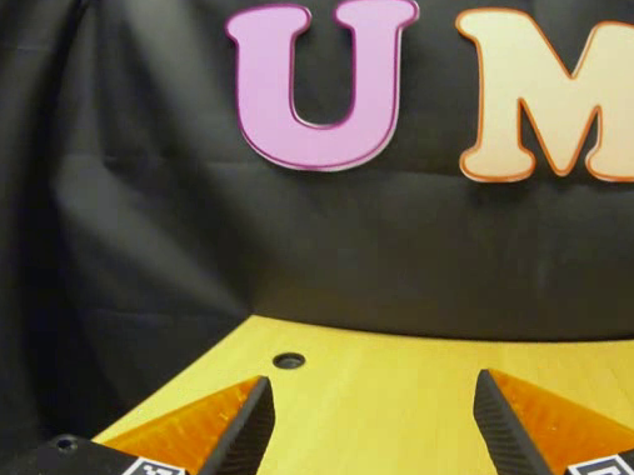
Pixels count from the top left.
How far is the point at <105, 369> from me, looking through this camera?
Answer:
about 890mm
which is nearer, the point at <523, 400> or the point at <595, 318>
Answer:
the point at <523, 400>
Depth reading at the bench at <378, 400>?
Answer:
about 524mm
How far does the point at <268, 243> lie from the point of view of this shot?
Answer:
about 694mm
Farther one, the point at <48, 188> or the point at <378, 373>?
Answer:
the point at <48, 188>
